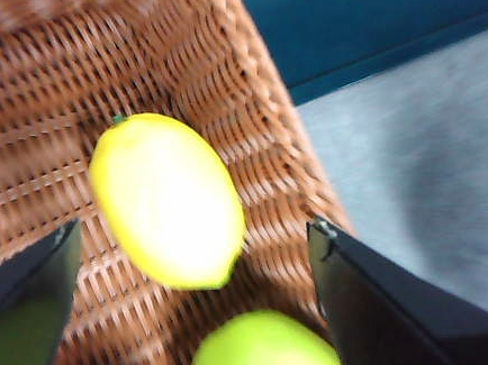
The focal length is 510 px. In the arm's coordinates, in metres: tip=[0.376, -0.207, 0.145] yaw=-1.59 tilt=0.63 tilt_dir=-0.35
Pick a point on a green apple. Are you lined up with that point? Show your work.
Green apple: pixel (267, 356)
Going straight down, the gripper lands at: (157, 241)
Gap right in the image ≈ 0.040 m
Gap up in the image ≈ -0.041 m
Image right, in the arm's axes = (cos(yaw), sin(yaw)) = (cos(-1.59), sin(-1.59)) = (-0.019, -1.000)
Image up, in the arm's axes = (-sin(yaw), cos(yaw)) = (1.000, -0.019)
Move = gap right * image right + gap up * image up = 0.040 * (-0.019, -1.000) + (-0.041) * (1.000, -0.019) = (-0.042, -0.039) m
New position = tip + move = (0.376, -0.207) + (-0.042, -0.039) = (0.334, -0.246) m
Distance to move = sqrt((-0.042)^2 + (-0.039)^2) = 0.057 m
Lined up (within 0.02 m)? 0.057 >= 0.02, so no
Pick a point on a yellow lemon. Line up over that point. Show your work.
Yellow lemon: pixel (166, 200)
Going straight down, the gripper lands at: (157, 241)
Gap right in the image ≈ 0.004 m
Gap up in the image ≈ 0.016 m
Image right, in the arm's axes = (cos(yaw), sin(yaw)) = (cos(-1.59), sin(-1.59)) = (-0.019, -1.000)
Image up, in the arm's axes = (-sin(yaw), cos(yaw)) = (1.000, -0.019)
Move = gap right * image right + gap up * image up = 0.004 * (-0.019, -1.000) + 0.016 * (1.000, -0.019) = (0.016, -0.004) m
New position = tip + move = (0.376, -0.207) + (0.016, -0.004) = (0.392, -0.211) m
Distance to move = sqrt(0.016^2 + (-0.004)^2) = 0.016 m
Lined up to begin with (within 0.02 m)? 0.016 < 0.02, so yes
